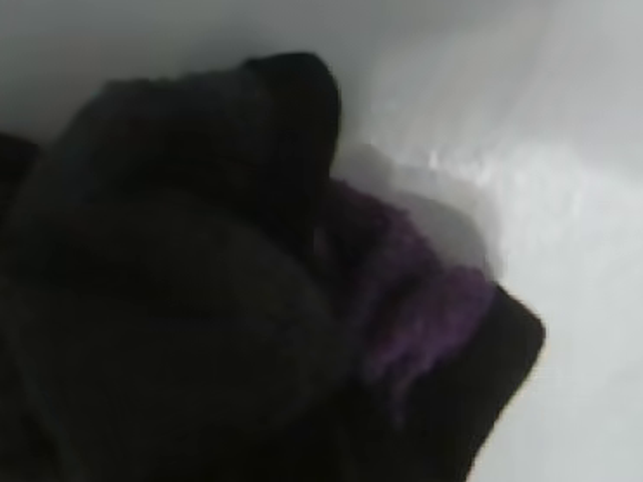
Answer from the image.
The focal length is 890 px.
* **Euclidean distance the spot at pixel column 532, row 436 to the spot at pixel column 496, row 58 (centimetres):** 7
* **sensor-to-spot at pixel column 496, row 58 distance (centimetres):** 13
* **the spot at pixel column 624, row 4 depth (centimetres):** 13
* **depth of the spot at pixel column 465, row 330 (centimetres):** 14
* **the spot at pixel column 565, row 330 observed depth (centimetres):** 15
* **spatial distance the spot at pixel column 207, row 35 to the spot at pixel column 354, row 201 (centimetres):** 3
* **depth order the spot at pixel column 207, row 35 vs the spot at pixel column 532, row 436 - farther:** spot at pixel column 532, row 436
* **depth of the spot at pixel column 354, row 201 (centimetres):** 14
